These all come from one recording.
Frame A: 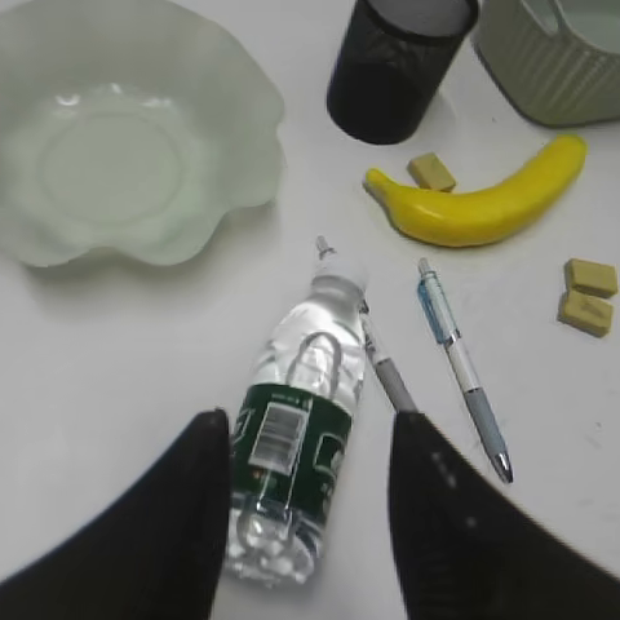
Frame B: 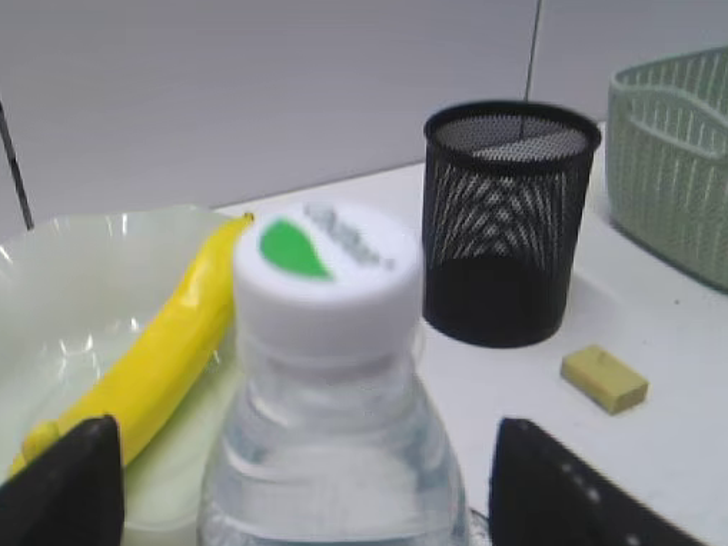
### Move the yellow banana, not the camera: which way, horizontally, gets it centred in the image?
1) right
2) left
1)

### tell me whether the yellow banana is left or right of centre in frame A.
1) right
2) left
1)

